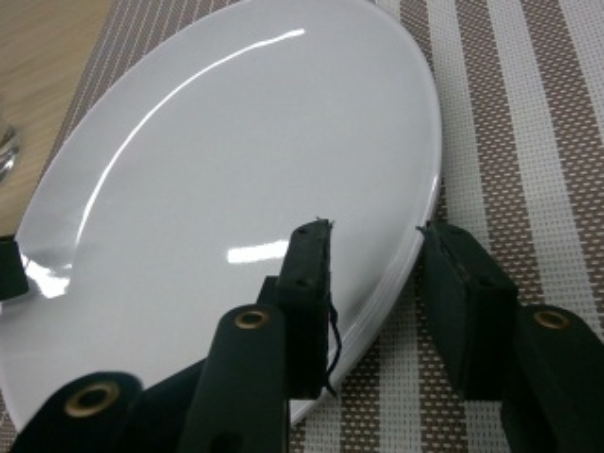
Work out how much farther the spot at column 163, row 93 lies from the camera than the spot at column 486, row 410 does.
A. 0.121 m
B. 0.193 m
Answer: A.
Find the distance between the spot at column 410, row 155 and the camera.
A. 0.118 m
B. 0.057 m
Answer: A.
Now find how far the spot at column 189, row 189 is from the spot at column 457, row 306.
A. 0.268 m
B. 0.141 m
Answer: B.
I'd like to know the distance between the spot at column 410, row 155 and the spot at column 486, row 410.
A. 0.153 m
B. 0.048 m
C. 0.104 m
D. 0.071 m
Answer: D.
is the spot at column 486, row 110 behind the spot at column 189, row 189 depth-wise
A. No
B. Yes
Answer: A.
